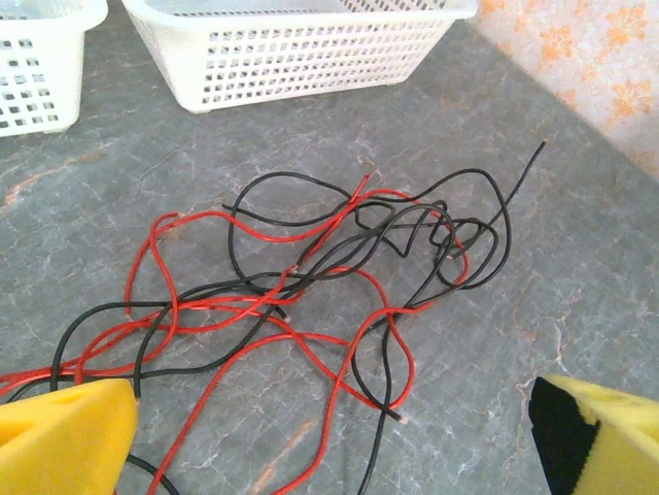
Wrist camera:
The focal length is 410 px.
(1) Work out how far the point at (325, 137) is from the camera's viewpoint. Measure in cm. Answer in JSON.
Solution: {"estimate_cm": 40.4}
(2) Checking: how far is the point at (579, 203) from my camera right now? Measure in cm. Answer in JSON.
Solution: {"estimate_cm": 43.8}
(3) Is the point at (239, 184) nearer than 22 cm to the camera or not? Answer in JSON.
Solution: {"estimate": false}
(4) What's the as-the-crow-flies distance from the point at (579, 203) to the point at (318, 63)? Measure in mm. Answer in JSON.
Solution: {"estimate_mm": 315}
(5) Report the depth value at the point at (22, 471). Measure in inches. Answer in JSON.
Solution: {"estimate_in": 2.5}
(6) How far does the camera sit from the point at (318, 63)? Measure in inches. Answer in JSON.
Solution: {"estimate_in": 15.0}
